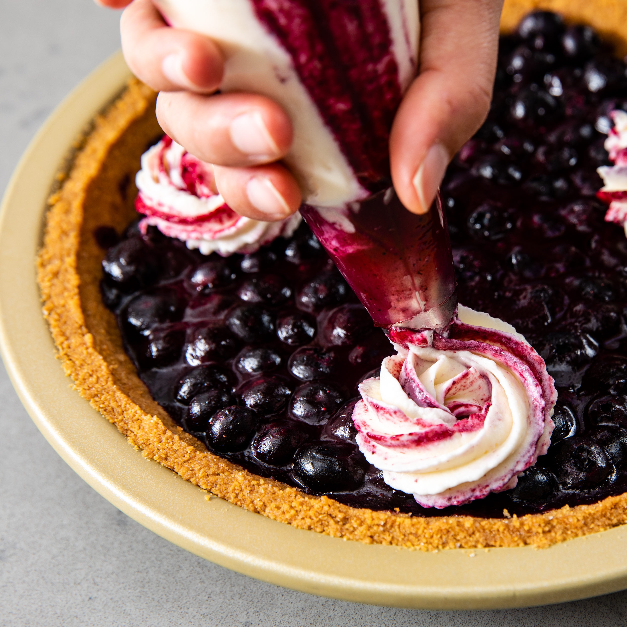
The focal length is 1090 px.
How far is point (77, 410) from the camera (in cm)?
26.1
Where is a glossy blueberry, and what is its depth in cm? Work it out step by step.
Position in the image: (329, 466)
Endpoints: (292, 464), (365, 468)
Apparent span = sqrt((365 - 292)^2 + (468 - 464)^2) = 73 px
Actual span: about 1.7 cm
Distance = focal length * actual span / apparent span = 1090 * 1.7 / 73 = 25.4 cm
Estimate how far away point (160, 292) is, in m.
0.295
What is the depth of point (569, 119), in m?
0.325
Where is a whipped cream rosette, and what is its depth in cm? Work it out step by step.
Position in the image: (456, 411)
Endpoints: (371, 462), (540, 359)
Apparent span = sqrt((540 - 371)^2 + (462 - 359)^2) = 198 px
Actual span: about 4.4 cm
Distance = focal length * actual span / apparent span = 1090 * 4.4 / 198 = 24.2 cm
